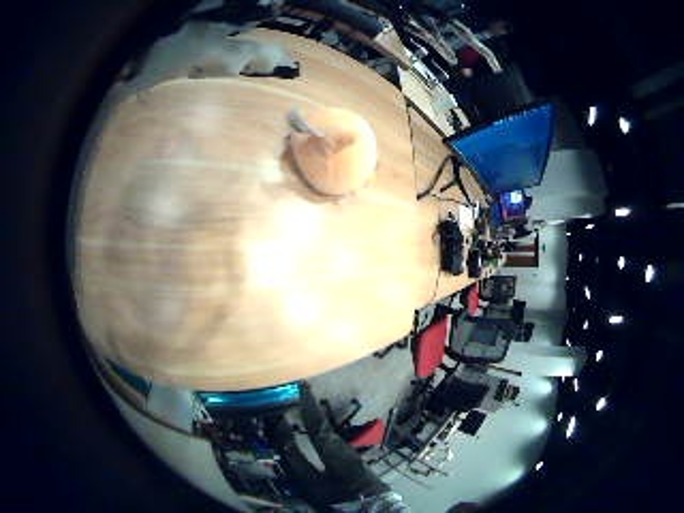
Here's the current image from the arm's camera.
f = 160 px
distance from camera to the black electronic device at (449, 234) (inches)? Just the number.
20.7
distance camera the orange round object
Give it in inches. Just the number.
6.7
